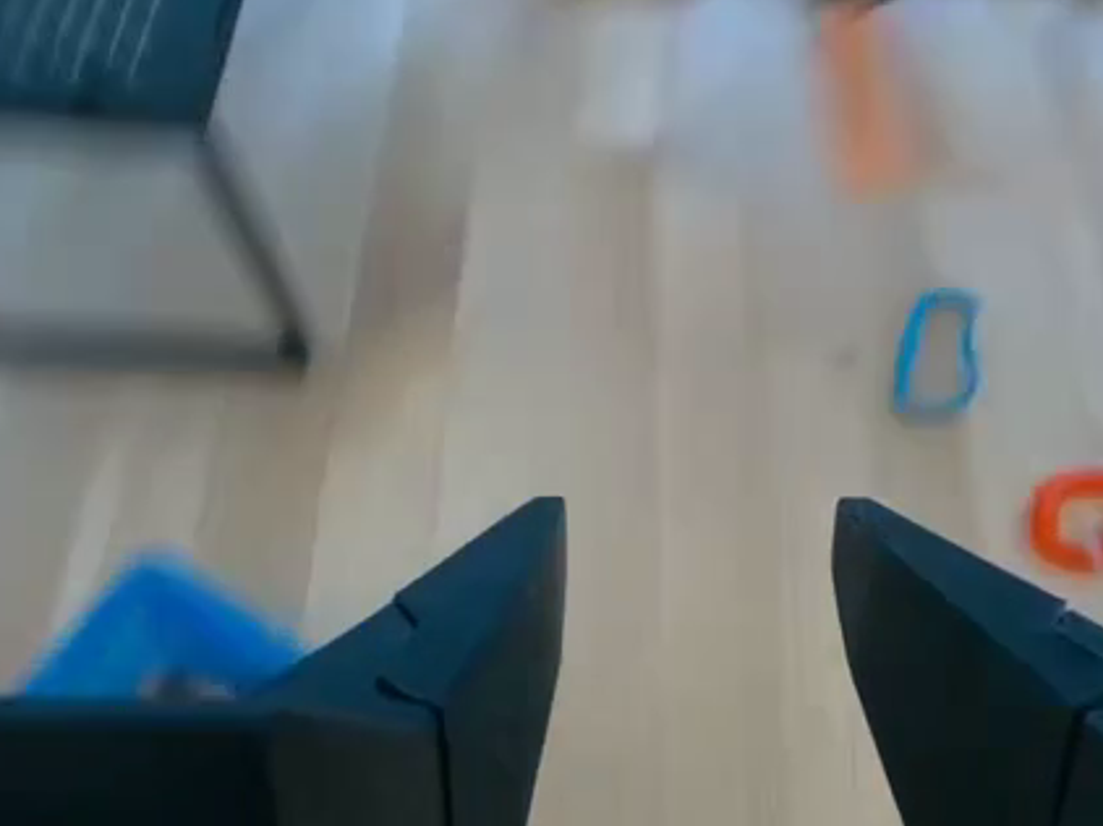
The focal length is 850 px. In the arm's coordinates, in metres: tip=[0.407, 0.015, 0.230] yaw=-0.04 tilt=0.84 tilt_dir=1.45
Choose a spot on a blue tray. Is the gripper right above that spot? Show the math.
Blue tray: at (155, 631)
Spot straight below the gripper: (590, 734)
Offset right in the image ~ -0.155 m
Offset up in the image ~ 0.029 m
Image right, in the arm's axes = (cos(yaw), sin(yaw)) = (cos(-0.04), sin(-0.04)) = (0.999, -0.040)
Image up, in the arm's axes = (-sin(yaw), cos(yaw)) = (0.040, 0.999)
Move = offset right * image right + offset up * image up = -0.155 * (0.999, -0.040) + 0.029 * (0.040, 0.999) = (-0.154, 0.035) m
Target = tip + move = (0.407, 0.015) + (-0.154, 0.035) = (0.253, 0.050) m
Length of the move = sqrt((-0.154)**2 + 0.035**2) = 0.158 m
Lined up (within 0.02 m)? 0.158 >= 0.02, so no
